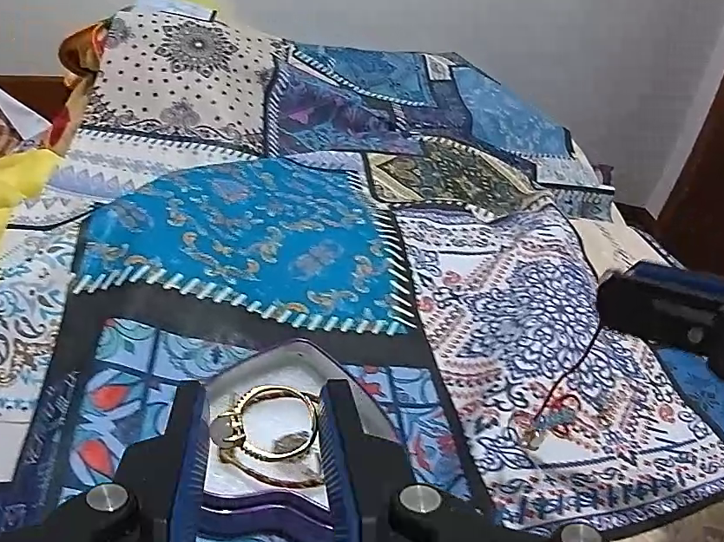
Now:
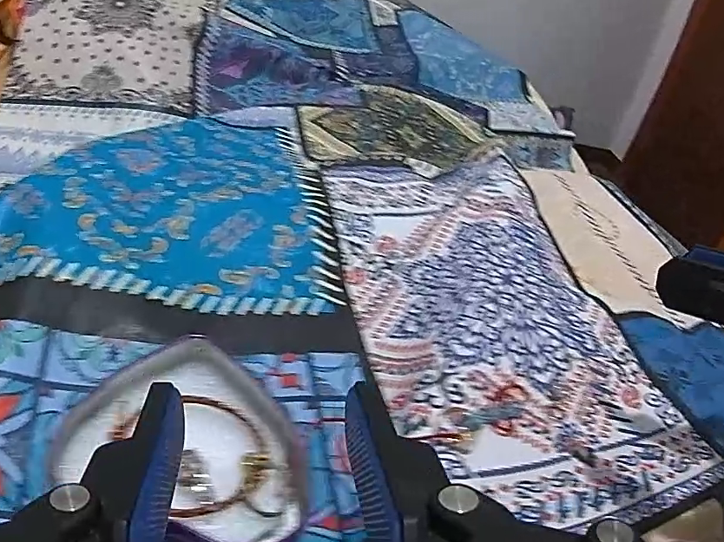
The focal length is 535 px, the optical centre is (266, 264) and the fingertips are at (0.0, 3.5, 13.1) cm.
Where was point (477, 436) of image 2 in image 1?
[539, 436]
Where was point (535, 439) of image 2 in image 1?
[586, 441]
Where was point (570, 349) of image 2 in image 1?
[614, 369]
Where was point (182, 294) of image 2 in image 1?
[275, 309]
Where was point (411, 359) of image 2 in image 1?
[478, 374]
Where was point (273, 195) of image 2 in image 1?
[351, 229]
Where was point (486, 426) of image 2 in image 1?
[546, 428]
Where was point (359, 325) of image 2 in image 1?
[431, 346]
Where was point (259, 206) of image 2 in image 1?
[340, 238]
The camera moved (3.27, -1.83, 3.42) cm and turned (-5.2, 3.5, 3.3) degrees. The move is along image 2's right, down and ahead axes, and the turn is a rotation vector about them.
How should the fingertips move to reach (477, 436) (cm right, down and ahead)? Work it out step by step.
Match in image 1: (539, 436)
Lens distortion: too large to triangulate
Depth ~ 20.8 cm
Right of the camera ~ 9.0 cm
Down from the camera ~ 7.4 cm
From the fingertips = (right, down, depth) - fingertips = (9.0, 7.4, 20.8) - (0.0, 3.5, 13.1) = (9.0, 3.9, 7.7) cm
Is that point where the fingertips would close? no
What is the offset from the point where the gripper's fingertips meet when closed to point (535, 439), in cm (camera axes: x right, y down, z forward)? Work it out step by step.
Match in image 1: (586, 441)
Lens distortion: too large to triangulate
Depth ~ 20.8 cm
Right of the camera ~ 12.0 cm
Down from the camera ~ 7.8 cm
From the fingertips = (right, down, depth) - fingertips = (12.0, 7.8, 20.8) - (0.0, 3.5, 13.1) = (12.0, 4.3, 7.7) cm
Is that point where the fingertips would close? no
